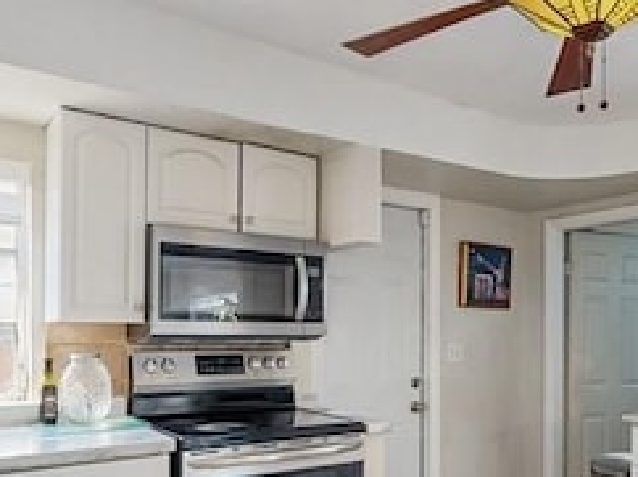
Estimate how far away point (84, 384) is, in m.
2.58
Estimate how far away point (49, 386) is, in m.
2.62
